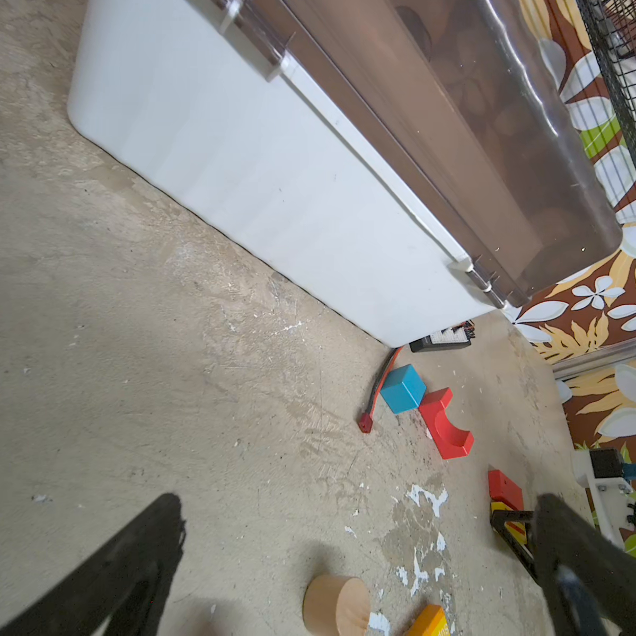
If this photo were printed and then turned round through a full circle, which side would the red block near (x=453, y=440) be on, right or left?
right
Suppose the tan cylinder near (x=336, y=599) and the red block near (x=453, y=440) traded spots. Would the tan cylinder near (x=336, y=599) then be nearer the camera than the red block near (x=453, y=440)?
no
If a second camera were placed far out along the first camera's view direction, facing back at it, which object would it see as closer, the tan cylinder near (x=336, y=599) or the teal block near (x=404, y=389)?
the teal block
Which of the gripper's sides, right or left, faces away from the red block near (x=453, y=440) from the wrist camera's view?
left
